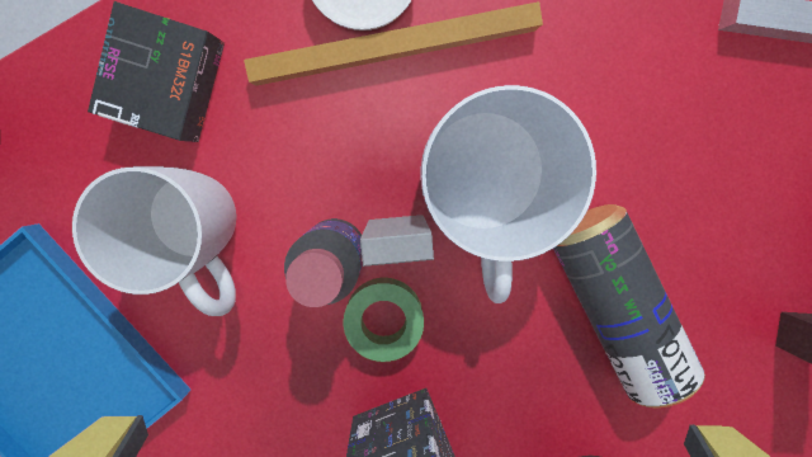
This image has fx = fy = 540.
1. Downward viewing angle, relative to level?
83 degrees
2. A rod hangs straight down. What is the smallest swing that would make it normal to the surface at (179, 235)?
0 degrees
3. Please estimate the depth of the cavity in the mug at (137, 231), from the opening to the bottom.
0.081 m
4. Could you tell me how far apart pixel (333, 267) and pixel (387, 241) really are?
0.032 m
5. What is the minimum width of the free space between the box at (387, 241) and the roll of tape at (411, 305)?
0.028 m
